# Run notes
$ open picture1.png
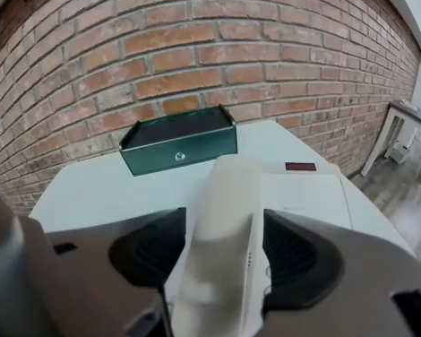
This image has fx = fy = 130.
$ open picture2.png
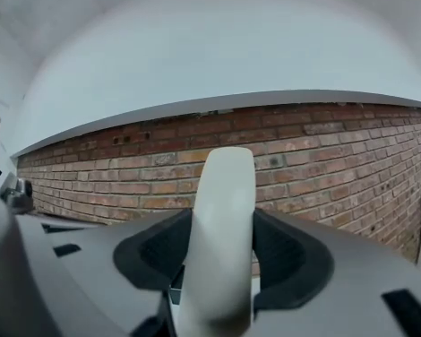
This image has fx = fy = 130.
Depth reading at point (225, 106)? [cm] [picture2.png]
48.1 cm
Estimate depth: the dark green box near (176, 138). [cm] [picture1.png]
25.9 cm
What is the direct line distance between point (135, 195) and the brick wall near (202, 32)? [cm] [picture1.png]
40.6 cm
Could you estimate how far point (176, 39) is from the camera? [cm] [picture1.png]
23.5 cm
